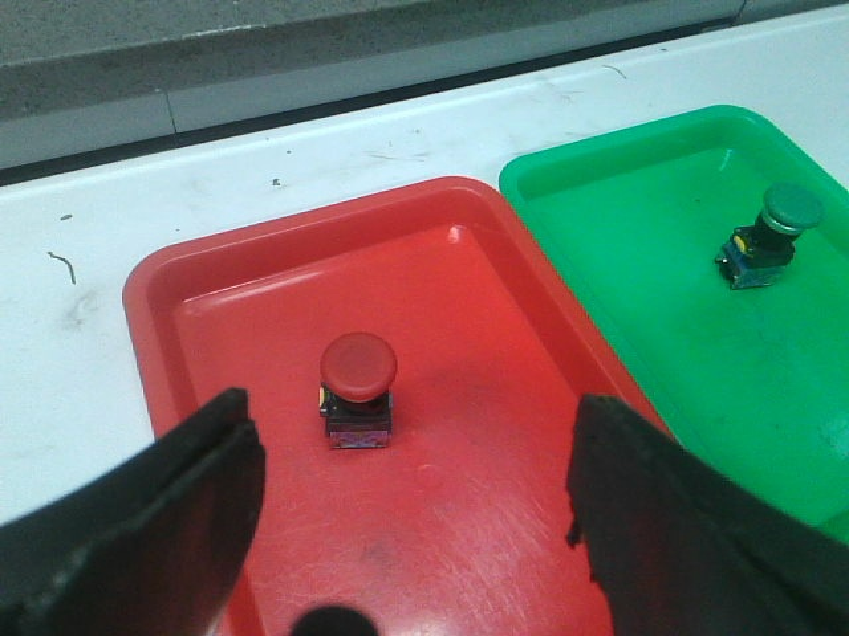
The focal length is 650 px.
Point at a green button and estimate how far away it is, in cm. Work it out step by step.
Location: (776, 235)
Endpoints: (732, 287), (804, 189)
Size in pixels = √((804 - 732)² + (287 - 189)²) = 122 px
Physical size ≈ 8.1 cm
Distance = focal length × physical size / size in pixels = 650 × 8.1 / 122 = 43.2 cm
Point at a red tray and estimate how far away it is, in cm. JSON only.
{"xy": [491, 531], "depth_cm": 35.4}
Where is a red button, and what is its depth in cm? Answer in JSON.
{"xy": [356, 387], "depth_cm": 31.6}
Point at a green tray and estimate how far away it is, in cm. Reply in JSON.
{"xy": [690, 319], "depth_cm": 45.6}
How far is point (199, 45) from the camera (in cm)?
45.2
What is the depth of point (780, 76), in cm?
65.2
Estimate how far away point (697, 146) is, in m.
0.563
